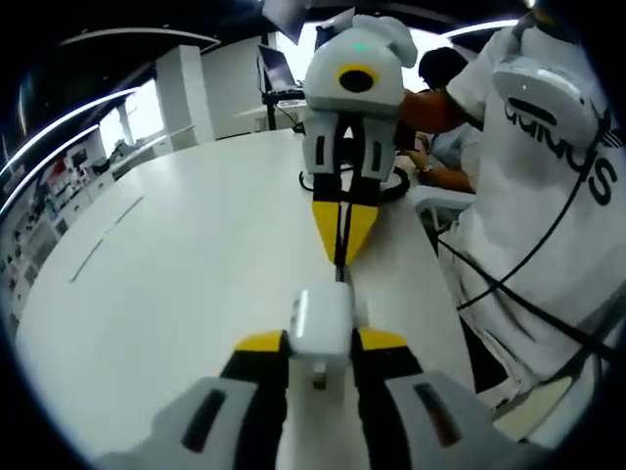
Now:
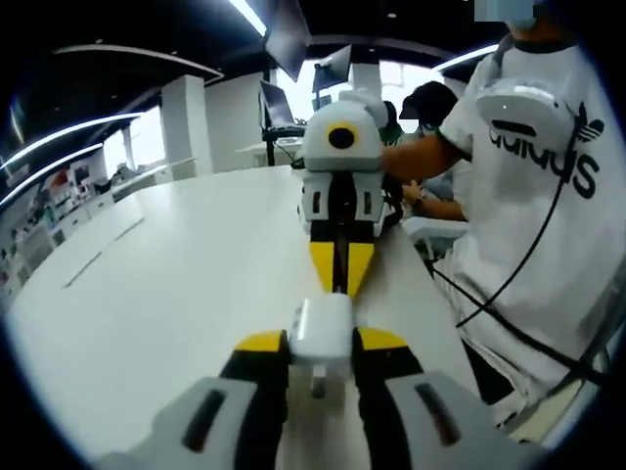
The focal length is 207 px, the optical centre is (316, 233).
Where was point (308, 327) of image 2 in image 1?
[307, 323]
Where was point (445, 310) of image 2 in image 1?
[447, 294]
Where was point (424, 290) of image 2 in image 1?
[429, 272]
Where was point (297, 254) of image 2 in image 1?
[299, 228]
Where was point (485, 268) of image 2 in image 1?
[490, 249]
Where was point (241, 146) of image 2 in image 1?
[241, 111]
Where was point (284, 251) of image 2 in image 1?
[285, 225]
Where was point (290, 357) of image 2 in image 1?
[290, 354]
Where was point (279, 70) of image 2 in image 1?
[278, 34]
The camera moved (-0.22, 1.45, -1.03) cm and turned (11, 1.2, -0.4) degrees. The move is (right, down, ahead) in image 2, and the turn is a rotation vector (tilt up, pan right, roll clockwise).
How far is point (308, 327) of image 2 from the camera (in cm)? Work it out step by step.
Match in image 1: (307, 323)
Lens distortion: too large to triangulate
Depth ≈ 10.0 cm
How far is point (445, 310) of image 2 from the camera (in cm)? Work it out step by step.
Match in image 1: (447, 294)
Lens distortion: too large to triangulate
Depth ≈ 14.2 cm
